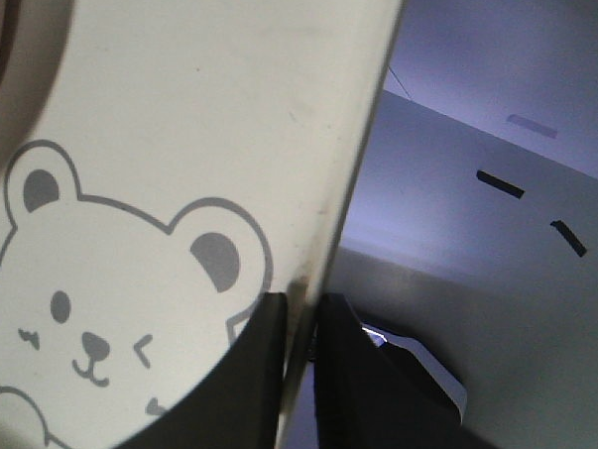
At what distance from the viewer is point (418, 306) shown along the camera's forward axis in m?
1.046

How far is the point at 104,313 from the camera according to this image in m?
0.177

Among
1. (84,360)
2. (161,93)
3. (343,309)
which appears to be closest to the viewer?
(343,309)

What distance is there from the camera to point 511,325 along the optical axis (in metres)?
1.005

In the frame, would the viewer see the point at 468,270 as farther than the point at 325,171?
Yes

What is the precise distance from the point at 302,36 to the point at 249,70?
19 millimetres

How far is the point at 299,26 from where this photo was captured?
0.138m

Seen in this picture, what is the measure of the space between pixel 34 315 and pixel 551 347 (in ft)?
3.495

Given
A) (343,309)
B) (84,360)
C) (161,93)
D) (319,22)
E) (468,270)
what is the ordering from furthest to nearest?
(468,270) → (84,360) → (161,93) → (319,22) → (343,309)

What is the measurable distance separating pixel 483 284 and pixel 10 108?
950mm

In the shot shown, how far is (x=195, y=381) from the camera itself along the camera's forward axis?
0.153 meters

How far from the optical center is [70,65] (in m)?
0.173

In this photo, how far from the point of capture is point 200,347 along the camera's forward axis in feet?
0.505

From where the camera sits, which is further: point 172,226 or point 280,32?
point 172,226

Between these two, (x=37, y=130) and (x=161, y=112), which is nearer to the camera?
(x=161, y=112)

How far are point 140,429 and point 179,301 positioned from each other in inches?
1.66

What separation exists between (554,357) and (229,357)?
1118mm

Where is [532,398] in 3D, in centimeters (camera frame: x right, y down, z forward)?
(48.6, 36.4, 104.5)

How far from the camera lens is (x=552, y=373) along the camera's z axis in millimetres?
1034

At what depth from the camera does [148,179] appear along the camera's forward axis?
167mm

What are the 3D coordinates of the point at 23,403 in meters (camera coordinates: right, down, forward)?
(-0.105, 0.069, 0.193)

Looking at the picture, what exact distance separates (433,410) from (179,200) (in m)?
0.113

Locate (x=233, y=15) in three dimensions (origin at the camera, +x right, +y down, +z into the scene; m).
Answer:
(-0.019, -0.062, 0.145)
